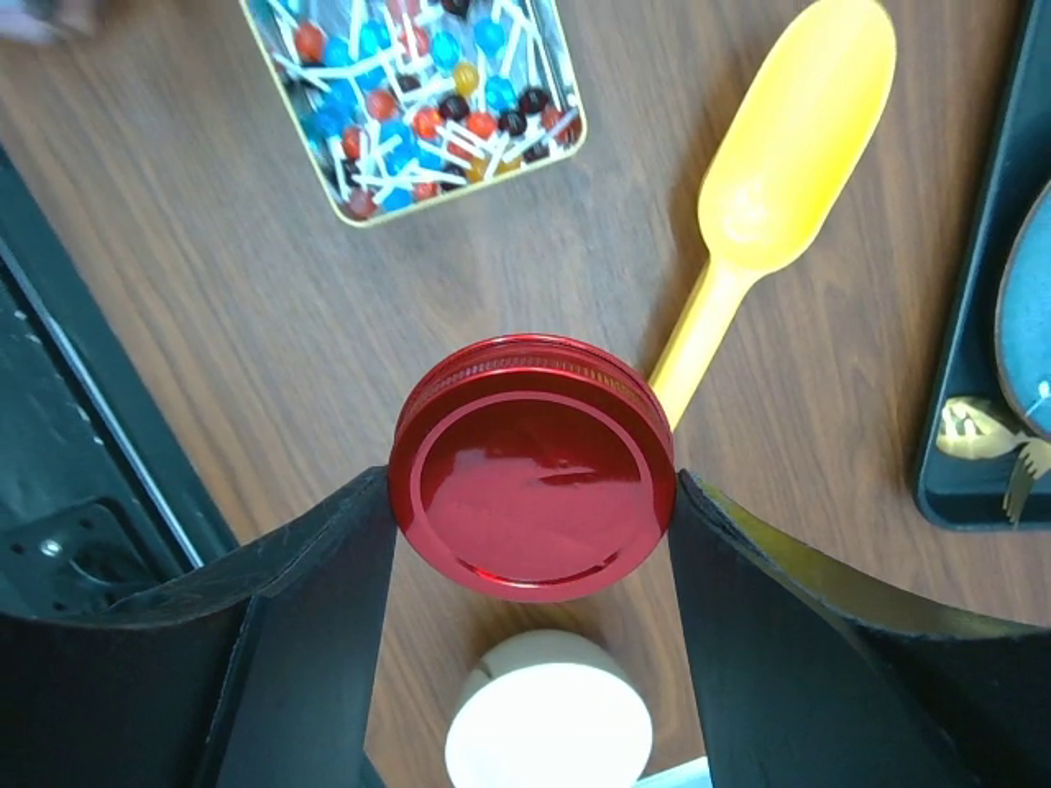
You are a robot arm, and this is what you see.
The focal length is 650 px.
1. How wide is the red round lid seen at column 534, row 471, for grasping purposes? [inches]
2.3 inches
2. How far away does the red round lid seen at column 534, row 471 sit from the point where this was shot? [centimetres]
13.5 centimetres
